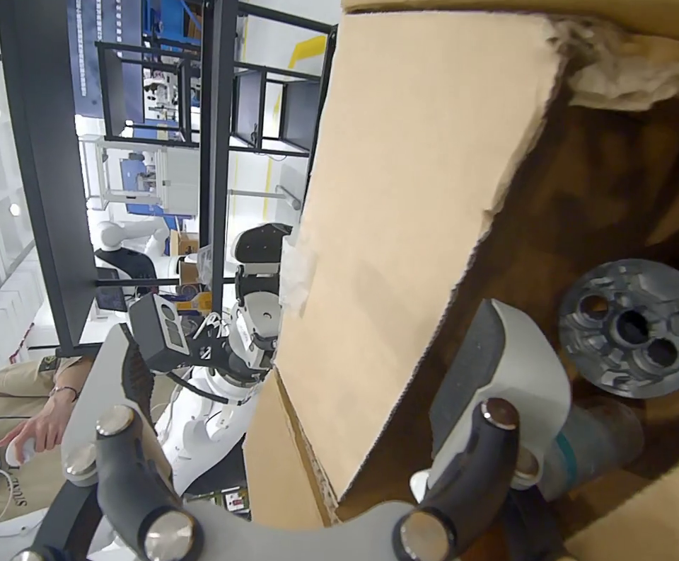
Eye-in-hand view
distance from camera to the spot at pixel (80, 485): 2.7 inches.
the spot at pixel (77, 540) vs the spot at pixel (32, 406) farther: The spot at pixel (32, 406).
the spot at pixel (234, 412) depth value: 15.2 inches.
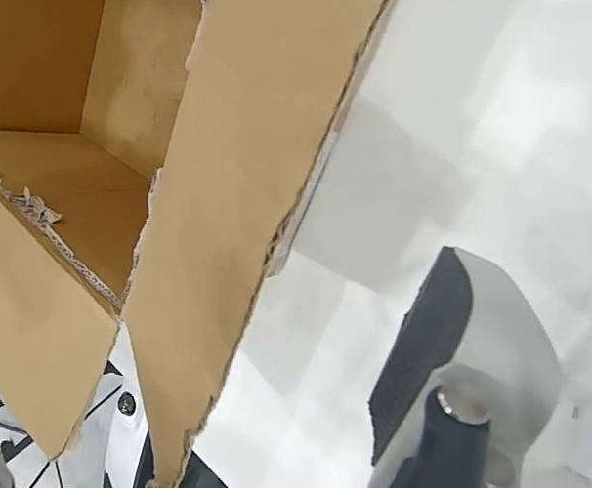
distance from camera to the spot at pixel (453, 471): 2.9 inches.
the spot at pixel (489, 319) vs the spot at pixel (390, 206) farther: The spot at pixel (390, 206).
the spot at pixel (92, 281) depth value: 10.8 inches.
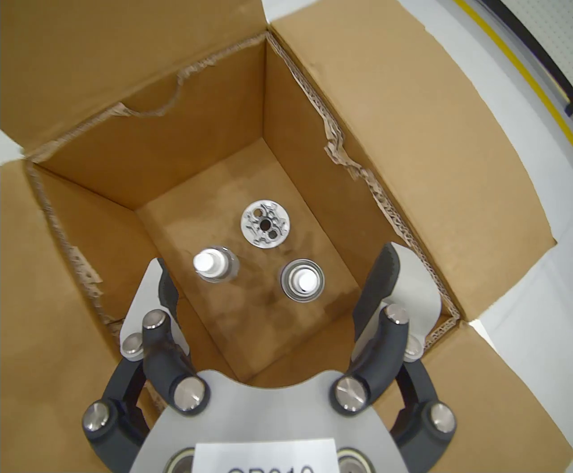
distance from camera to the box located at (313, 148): 8.6 inches.
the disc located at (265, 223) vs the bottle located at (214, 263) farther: The disc.
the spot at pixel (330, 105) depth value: 7.0 inches.
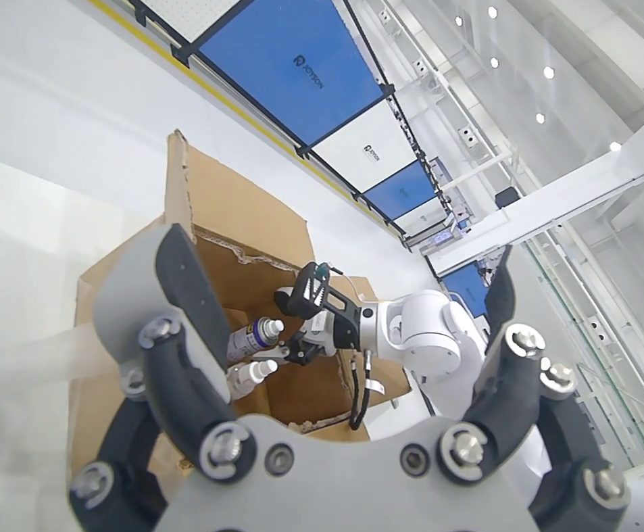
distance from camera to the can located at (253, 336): 19.4 inches.
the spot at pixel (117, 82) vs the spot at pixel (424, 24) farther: The spot at pixel (424, 24).
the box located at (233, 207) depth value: 18.2 inches.
